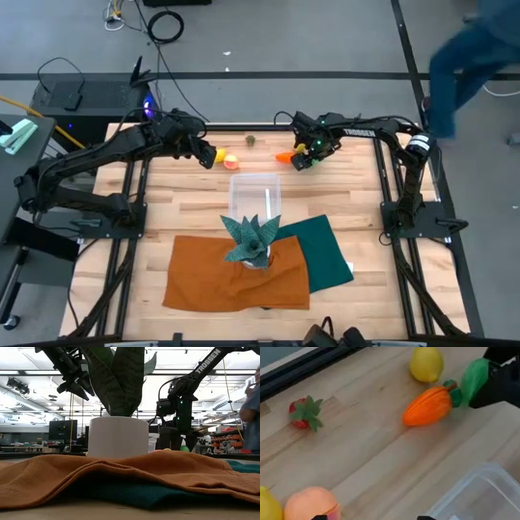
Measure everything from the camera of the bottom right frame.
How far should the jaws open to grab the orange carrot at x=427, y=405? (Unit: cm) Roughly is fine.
4
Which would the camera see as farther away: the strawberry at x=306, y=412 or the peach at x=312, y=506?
strawberry
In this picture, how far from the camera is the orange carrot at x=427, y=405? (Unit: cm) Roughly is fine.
38
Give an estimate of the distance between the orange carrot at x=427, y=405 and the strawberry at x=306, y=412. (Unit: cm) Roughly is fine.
15
